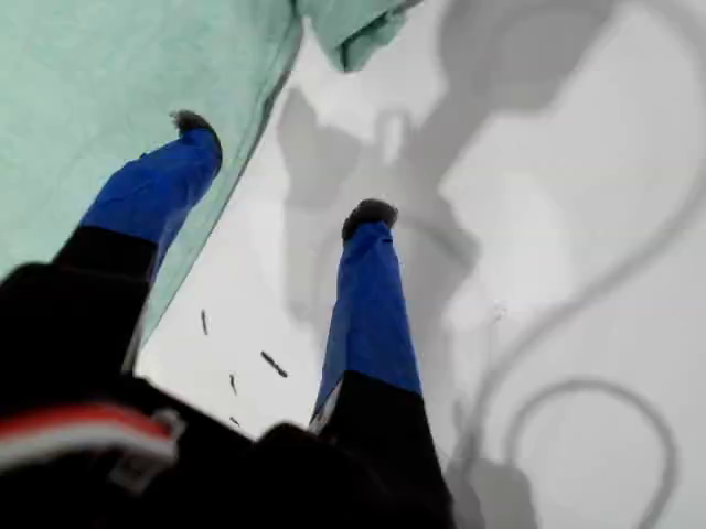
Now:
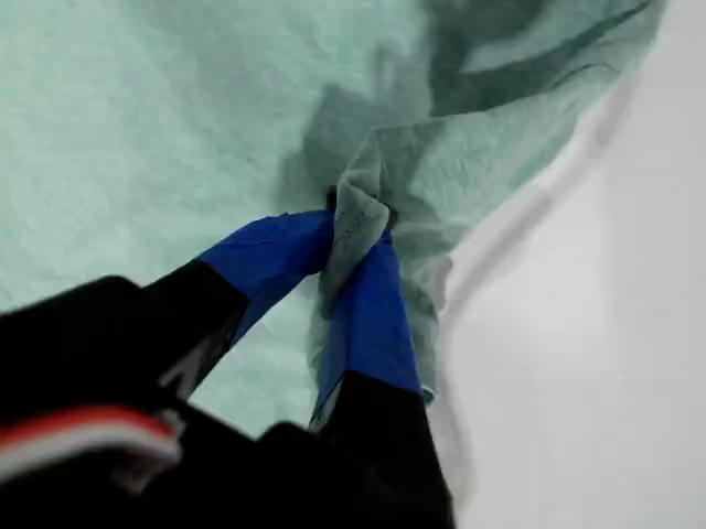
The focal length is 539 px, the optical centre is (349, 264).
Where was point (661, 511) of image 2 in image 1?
[634, 161]
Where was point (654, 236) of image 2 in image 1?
out of view
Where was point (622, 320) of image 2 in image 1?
out of view
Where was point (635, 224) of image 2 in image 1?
out of view
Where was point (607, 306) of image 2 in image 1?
out of view
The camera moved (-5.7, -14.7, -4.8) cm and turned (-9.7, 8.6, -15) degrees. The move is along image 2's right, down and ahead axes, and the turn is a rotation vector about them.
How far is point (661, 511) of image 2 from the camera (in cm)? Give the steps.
In image 1: (634, 161)
Lens distortion: small
Corrected for the turn = (634, 161) rotated by (9.7, -8.6, 15) degrees = (573, 140)
Shift in y = 140 - 511 = -371 px
Pixels from centre = 140 - 264 = -124 px
Depth = (focal length · move down - pixels from centre · move ahead) / shift = (539 · (-14.7) - (-124) · (-4.8)) / (-371) = (-7923.3 - 595.2) / (-371) = -8518.5 / (-371) = 23.0 cm
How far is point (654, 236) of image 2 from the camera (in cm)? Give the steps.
In image 1: out of view, so can't triangulate
Depth by eye ≈ 20.1 cm
